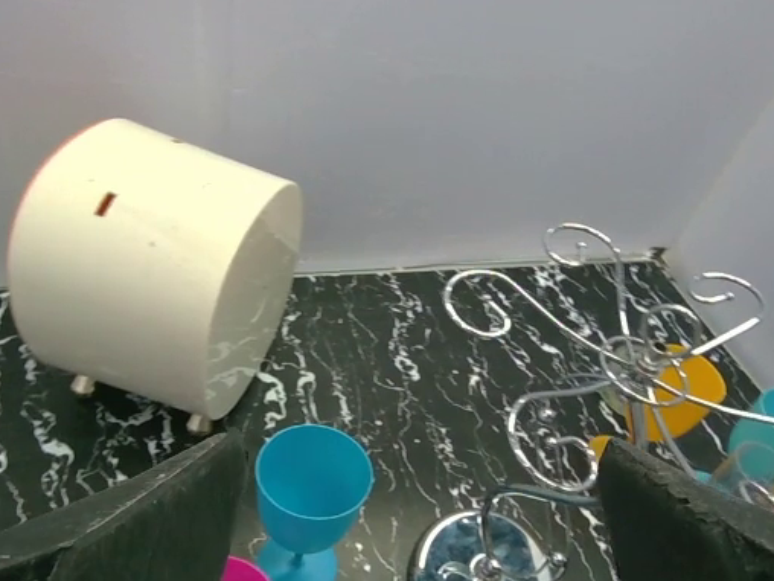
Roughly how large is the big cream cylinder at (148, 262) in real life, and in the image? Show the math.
Actual size ≈ 25.8 cm
Endpoints: (16, 218), (282, 308)
Size in the image = √((282 − 16)² + (308 − 218)²) = 281 px
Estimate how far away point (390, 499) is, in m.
0.622
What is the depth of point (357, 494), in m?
0.458
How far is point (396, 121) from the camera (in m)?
0.729
